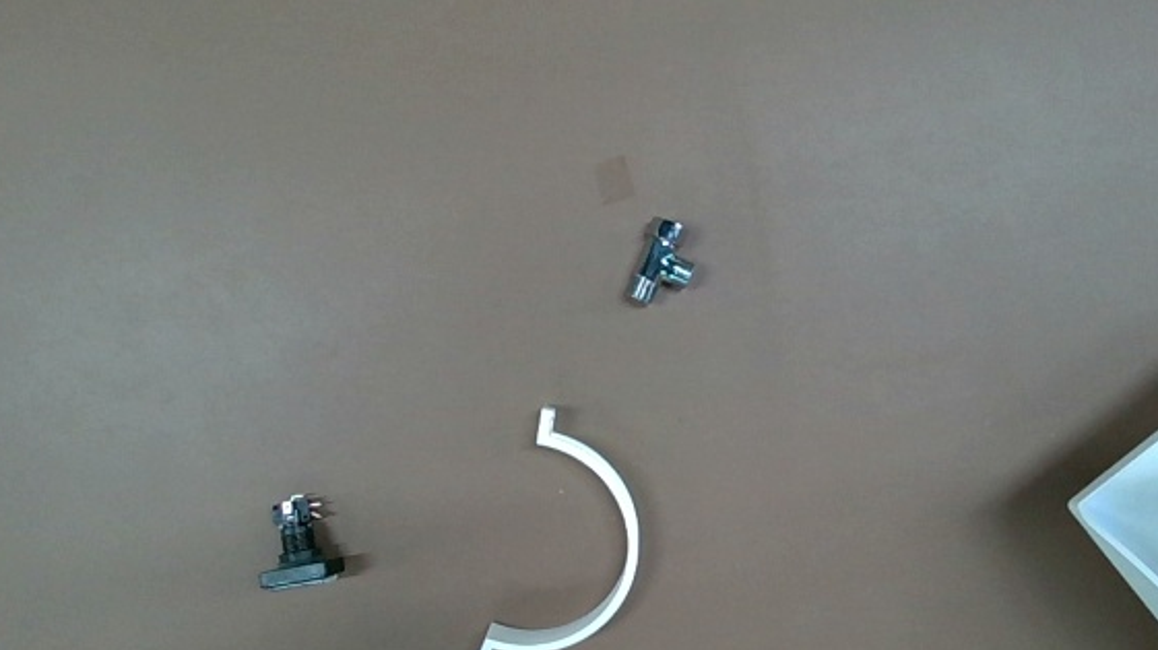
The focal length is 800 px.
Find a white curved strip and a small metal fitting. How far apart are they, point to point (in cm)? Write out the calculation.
White curved strip: pixel (632, 535), depth ≈ 56.0 cm
Small metal fitting: pixel (661, 265), depth ≈ 53.9 cm
Difference in the image plane ≈ 18.6 cm
Depth difference = 56.0 - 53.9 = 2.1 cm
Straight-line distance = √(difference in the image plane² + depth difference²) = √(18.6² + 2.1²) = 18.7 cm
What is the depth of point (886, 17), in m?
0.54
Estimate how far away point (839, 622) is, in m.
0.57
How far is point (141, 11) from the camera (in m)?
0.55
